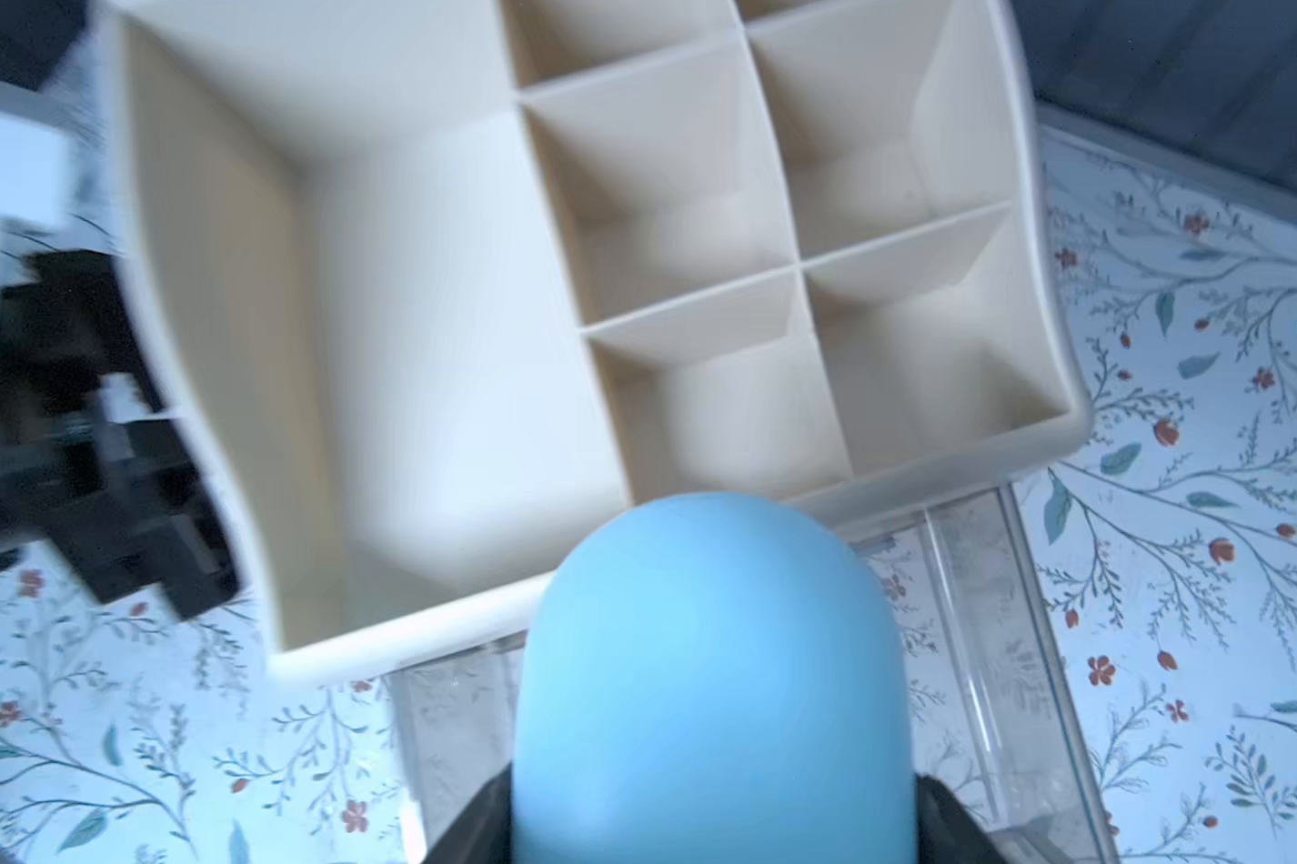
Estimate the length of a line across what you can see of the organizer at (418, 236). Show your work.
Actual size ~ 24.8 cm
Opposite edges: (147, 350), (1033, 131)
Size in pixels = sqrt((1033 - 147)**2 + (350 - 131)**2) = 913 px
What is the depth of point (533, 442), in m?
0.19
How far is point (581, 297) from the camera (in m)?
0.18
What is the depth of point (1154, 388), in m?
0.40
